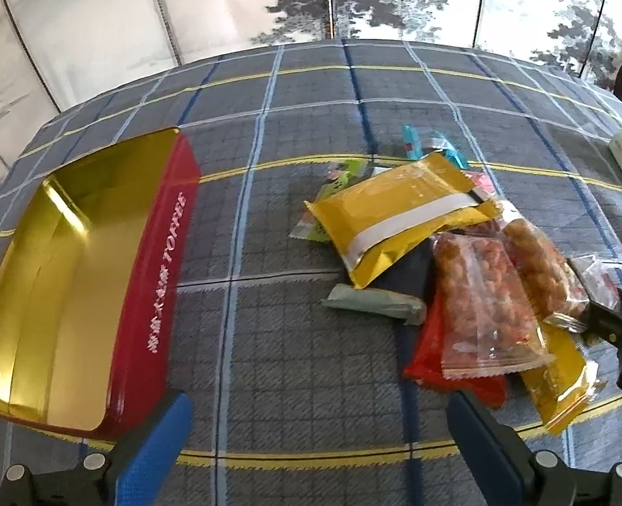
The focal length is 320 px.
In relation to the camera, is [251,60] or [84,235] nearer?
[84,235]

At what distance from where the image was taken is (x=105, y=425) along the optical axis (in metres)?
0.110

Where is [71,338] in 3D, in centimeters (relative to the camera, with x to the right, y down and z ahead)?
(-18.7, 5.8, 19.5)

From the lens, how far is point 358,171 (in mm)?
231

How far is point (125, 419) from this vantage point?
0.398 ft

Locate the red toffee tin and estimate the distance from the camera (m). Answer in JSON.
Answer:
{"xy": [155, 285], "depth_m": 0.176}

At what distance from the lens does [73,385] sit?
0.173 meters

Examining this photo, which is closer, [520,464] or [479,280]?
[520,464]

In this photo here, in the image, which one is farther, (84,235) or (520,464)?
(84,235)

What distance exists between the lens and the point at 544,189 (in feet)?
0.776

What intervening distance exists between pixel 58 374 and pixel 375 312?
23.7 cm

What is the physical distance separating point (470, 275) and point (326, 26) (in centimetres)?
95.1

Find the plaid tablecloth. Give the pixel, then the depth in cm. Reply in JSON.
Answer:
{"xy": [270, 343], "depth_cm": 17.8}

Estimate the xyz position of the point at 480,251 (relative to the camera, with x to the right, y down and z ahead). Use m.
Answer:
(0.095, -0.003, 0.165)

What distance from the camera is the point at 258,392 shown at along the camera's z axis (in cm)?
16.2

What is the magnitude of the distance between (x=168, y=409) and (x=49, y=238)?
11.39 inches

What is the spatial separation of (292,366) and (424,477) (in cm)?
9.4

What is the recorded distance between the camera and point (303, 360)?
0.561 feet

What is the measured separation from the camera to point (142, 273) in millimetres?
163
